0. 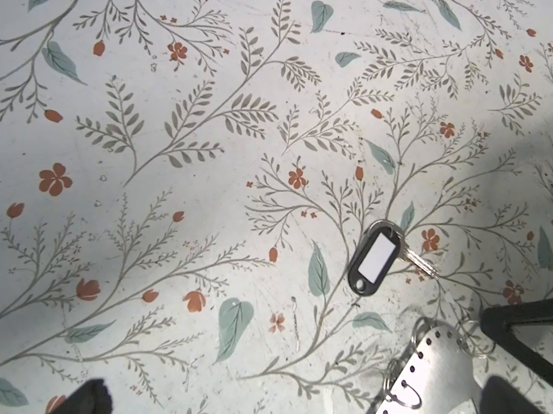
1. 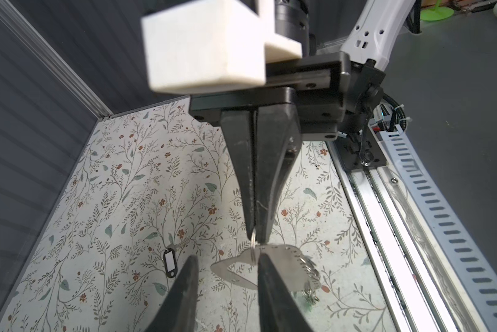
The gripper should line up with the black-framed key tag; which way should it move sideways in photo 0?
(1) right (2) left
(1) right
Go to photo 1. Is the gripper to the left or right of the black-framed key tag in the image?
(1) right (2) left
(1) right
